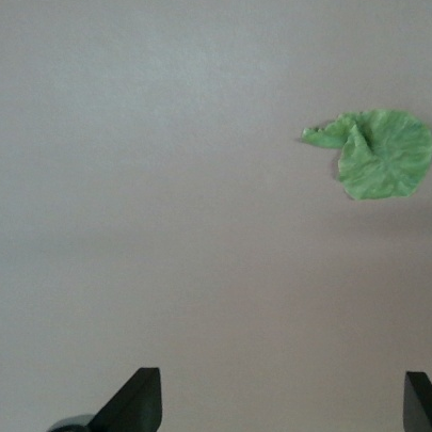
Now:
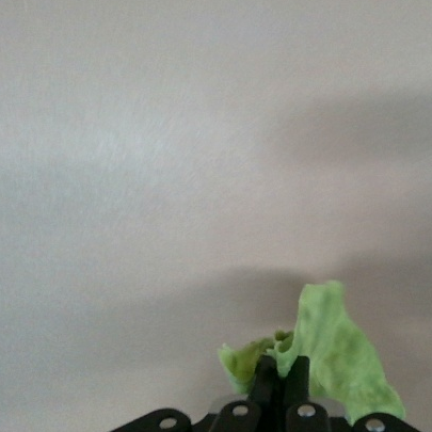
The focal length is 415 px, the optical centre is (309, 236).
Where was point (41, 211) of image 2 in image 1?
[274, 35]
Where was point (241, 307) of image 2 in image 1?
[366, 95]
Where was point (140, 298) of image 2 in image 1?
[316, 86]
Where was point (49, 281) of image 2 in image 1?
[272, 73]
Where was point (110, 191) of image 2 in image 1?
[310, 27]
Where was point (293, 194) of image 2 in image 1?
[400, 35]
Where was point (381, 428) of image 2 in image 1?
on the gripper
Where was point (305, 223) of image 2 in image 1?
[404, 51]
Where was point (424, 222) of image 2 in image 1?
out of view
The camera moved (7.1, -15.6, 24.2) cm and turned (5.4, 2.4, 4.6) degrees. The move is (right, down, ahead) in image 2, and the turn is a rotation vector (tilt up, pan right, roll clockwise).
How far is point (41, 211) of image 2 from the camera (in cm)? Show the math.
Same point in image 1: (274, 35)
Lens distortion: small
Corrected for the turn = (274, 35) rotated by (-5.4, -2.4, -4.6) degrees = (244, 84)
Shift in x = 244 - 41 = 203 px
Pixels from centre = 244 - 309 = -65 px
Depth = (focal length * move right - pixels from centre * move ahead) / shift = (415 * 7.1 - (-65) * 24.2) / 203 = (2946.5 - (-1573)) / 203 = 4519.5 / 203 = 22.3 cm
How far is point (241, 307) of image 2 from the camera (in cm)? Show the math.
Same point in image 1: (366, 95)
Lens distortion: small
Corrected for the turn = (366, 95) rotated by (-5.4, -2.4, -4.6) degrees = (338, 135)
Shift in y = 135 - 307 = -172 px
Pixels from centre = 135 - 236 = -101 px
Depth = (focal length * move down - pixels from centre * move ahead) / shift = (415 * (-15.6) - (-101) * 24.2) / (-172) = (-6474 - (-2444.2)) / (-172) = -4029.8 / (-172) = 23.4 cm
